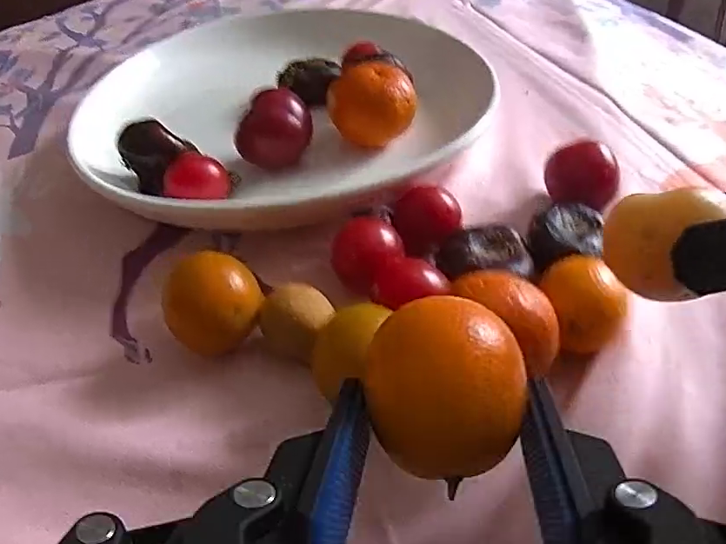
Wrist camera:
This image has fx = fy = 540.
1. Which is farther from the spot the photo was taken from, the white plate located at (x=196, y=81) or the pink deer-print cloth located at (x=8, y=387)? Tell me briefly.
The white plate, I'd say.
2. Of the orange-yellow fruit located at (x=442, y=371) and the dark purple fruit located at (x=472, y=249), which is a longer way from the camera? Tell me briefly.
Probably the dark purple fruit.
3. I need the width of the orange-yellow fruit located at (x=442, y=371). Tell me briefly.
About 0.034 metres.
